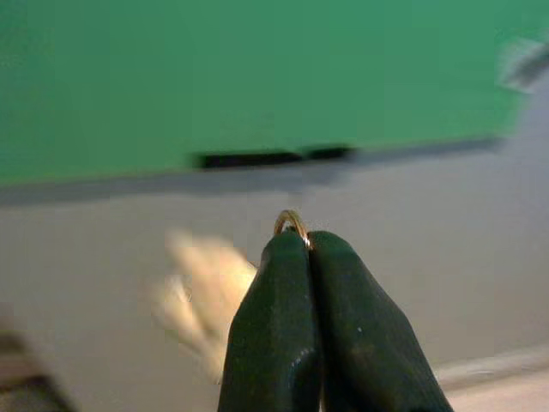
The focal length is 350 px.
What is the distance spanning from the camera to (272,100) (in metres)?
0.34

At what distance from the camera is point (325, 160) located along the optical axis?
0.39 m

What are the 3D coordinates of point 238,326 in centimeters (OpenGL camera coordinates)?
(-0.7, -2.2, -6.4)

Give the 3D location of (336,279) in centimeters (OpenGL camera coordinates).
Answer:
(1.2, -1.5, -6.9)

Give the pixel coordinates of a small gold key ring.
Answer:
[291, 221]

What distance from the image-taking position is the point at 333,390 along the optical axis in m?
0.06

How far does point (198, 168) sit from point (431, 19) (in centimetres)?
26.4

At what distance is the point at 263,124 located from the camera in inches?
13.88

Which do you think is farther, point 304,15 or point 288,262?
point 304,15

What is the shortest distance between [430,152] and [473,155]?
0.06 meters

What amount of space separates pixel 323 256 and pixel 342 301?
0.57 inches

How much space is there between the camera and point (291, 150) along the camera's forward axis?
1.222 ft

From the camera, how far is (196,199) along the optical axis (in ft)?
1.30

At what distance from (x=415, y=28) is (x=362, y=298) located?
327mm

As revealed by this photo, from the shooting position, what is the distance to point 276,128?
356mm

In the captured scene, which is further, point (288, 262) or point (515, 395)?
point (515, 395)

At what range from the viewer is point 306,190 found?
40.8 cm

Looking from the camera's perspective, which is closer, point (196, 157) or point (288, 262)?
point (288, 262)
